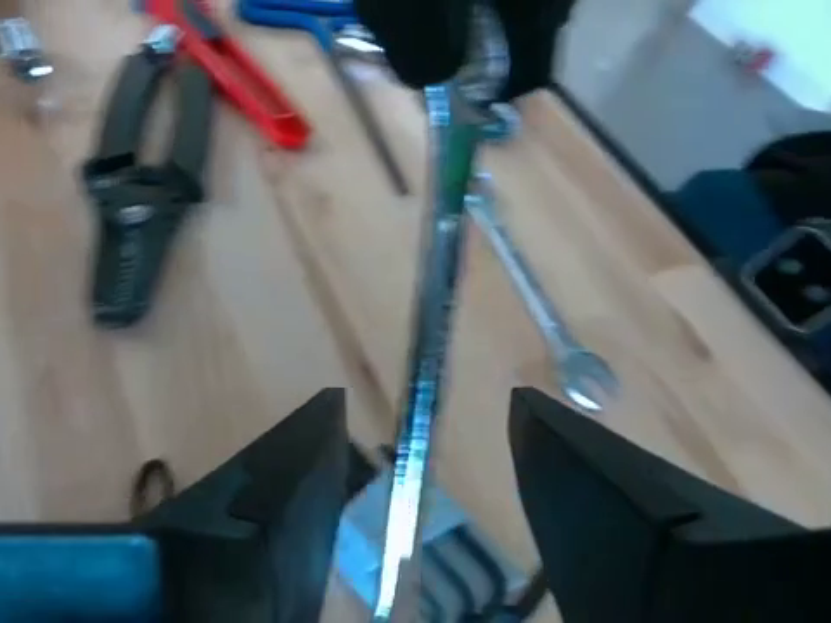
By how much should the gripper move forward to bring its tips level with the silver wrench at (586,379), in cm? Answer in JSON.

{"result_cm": 12.7}

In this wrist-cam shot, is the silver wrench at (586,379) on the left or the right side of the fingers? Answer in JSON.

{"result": "right"}

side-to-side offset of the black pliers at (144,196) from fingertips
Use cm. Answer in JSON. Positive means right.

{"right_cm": -11.0}

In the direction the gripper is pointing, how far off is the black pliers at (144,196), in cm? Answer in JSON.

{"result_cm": 13.6}

